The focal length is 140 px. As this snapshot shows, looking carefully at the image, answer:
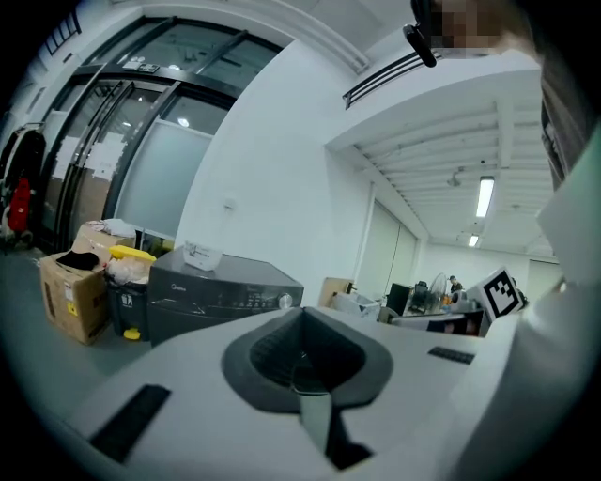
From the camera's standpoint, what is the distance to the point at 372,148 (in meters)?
1.783

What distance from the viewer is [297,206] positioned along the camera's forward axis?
152.6 cm

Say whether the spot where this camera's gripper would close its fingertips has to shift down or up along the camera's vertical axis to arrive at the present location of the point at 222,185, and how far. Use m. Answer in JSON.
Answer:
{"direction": "up", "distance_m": 0.534}

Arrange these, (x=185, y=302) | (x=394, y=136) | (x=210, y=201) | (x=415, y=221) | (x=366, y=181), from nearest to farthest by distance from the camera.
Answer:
(x=185, y=302) < (x=210, y=201) < (x=394, y=136) < (x=366, y=181) < (x=415, y=221)

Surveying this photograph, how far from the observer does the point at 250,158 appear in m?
1.210

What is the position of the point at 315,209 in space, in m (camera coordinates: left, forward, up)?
(-0.170, 1.664, 0.365)

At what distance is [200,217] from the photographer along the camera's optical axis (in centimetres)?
105.7

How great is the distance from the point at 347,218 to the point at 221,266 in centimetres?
180.2

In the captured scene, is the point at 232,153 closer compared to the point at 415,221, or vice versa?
the point at 232,153

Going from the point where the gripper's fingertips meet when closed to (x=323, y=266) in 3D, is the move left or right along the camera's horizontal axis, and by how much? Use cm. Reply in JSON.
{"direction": "right", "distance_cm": 27.5}

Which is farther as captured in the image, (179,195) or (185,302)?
(179,195)

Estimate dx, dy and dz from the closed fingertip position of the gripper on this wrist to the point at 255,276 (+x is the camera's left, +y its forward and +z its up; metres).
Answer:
(0.202, 0.463, -0.104)

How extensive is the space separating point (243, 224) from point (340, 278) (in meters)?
1.497

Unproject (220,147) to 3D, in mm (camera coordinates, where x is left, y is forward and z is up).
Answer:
(745, 1055, 847)

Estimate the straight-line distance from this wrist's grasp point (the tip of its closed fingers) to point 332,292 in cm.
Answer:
199.6

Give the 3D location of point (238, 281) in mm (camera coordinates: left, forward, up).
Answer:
(217, 456, -145)

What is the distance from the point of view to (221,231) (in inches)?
45.72

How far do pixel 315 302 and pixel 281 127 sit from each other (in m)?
2.191

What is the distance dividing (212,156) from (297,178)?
87.6 centimetres

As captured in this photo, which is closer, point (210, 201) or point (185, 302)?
point (185, 302)

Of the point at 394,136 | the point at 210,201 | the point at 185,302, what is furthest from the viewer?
the point at 394,136

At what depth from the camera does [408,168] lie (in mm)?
1843

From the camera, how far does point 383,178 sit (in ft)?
7.552

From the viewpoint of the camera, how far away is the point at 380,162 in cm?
201.3

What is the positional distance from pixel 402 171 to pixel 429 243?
4304mm

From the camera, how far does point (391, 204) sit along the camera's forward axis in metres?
2.795

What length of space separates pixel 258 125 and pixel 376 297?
3828mm
